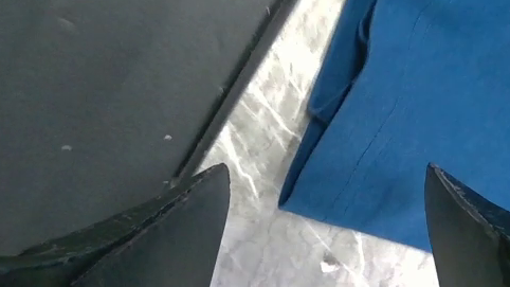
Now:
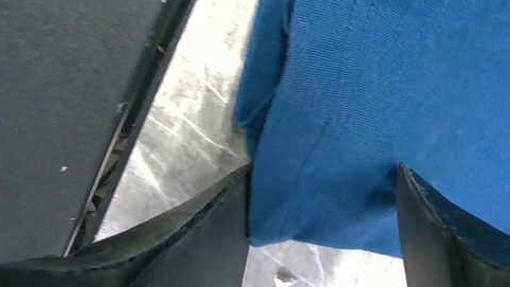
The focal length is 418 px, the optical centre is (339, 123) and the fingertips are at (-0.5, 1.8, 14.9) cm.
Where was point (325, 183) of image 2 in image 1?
[378, 175]
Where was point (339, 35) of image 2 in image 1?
[402, 45]
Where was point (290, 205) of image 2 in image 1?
[344, 193]
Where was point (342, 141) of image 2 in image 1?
[397, 137]
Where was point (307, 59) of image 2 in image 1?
[378, 61]
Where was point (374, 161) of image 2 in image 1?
[422, 157]
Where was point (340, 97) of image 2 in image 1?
[398, 98]
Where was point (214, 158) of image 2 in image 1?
[286, 143]
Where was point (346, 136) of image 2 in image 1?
[401, 133]
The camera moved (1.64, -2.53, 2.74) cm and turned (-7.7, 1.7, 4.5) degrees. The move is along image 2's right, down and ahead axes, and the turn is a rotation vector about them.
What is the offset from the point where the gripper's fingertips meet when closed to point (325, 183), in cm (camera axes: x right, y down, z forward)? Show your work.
In image 1: (378, 175)
Lens distortion: small
Without the rotation = (378, 175) rotated by (7.7, -1.7, -4.5) degrees = (367, 116)
Disparity in y = 116 - 183 = -67 px
Pixels from centre = 116 - 123 = -7 px
Depth = (focal length * move down - pixels from centre * move ahead) / disparity = (418 * (-2.53) - (-7) * 2.74) / (-67) = (-1057.54 - (-19.18)) / (-67) = -1038.36 / (-67) = 15.5 cm
Right of the camera = (x - centre x) * depth / focal length = (325 - 339) * 15.5 / 418 = -0.5 cm
Down from the camera = (y - centre y) * depth / focal length = (183 - 123) * 15.5 / 418 = 2.2 cm
From the fingertips = (right, down, depth) - fingertips = (-0.5, 2.2, 15.5) - (-0.5, 1.8, 14.9) = (0.0, 0.4, 0.6) cm
Between the fingers? yes
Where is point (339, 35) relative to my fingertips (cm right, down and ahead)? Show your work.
In image 1: (402, 45)
Lens distortion: small
Without the rotation = (402, 45) rotated by (7.7, -1.7, -4.5) degrees = (383, -19)
Disparity in y = -19 - 35 = -54 px
Pixels from centre = -19 - 123 = -142 px
Depth = (focal length * move down - pixels from centre * move ahead) / disparity = (418 * (-2.53) - (-142) * 2.74) / (-54) = (-1057.54 - (-389.08)) / (-54) = -668.46 / (-54) = 12.4 cm
Right of the camera = (x - centre x) * depth / focal length = (339 - 339) * 12.4 / 418 = 0.0 cm
Down from the camera = (y - centre y) * depth / focal length = (35 - 123) * 12.4 / 418 = -2.6 cm
From the fingertips = (right, down, depth) - fingertips = (0.0, -2.6, 12.4) - (-0.5, 1.8, 14.9) = (0.5, -4.4, -2.5) cm
Between the fingers? no
